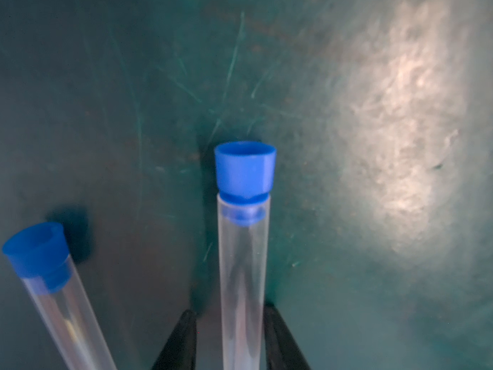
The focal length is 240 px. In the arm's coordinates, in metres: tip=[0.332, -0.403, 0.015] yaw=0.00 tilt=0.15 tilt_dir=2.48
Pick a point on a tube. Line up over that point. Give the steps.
Tube: at (243, 260)
Where the gripper would land: (229, 315)
Offset right in the picture: about 0.006 m
Offset up in the picture: about 0.032 m
Picture right, in the arm's axes = (cos(yaw), sin(yaw)) = (cos(0.00), sin(0.00)) = (1.000, 0.000)
Picture up, in the arm's axes = (-sin(yaw), cos(yaw)) = (0.000, 1.000)
Move = offset right * picture right + offset up * picture up = 0.006 * (1.000, 0.000) + 0.032 * (0.000, 1.000) = (0.006, 0.032) m
Target = tip + move = (0.332, -0.403) + (0.006, 0.032) = (0.338, -0.371) m
Length of the move = sqrt(0.006^2 + 0.032^2) = 0.033 m
Lined up before moving (within 0.02 m)? 0.033 >= 0.02, so no
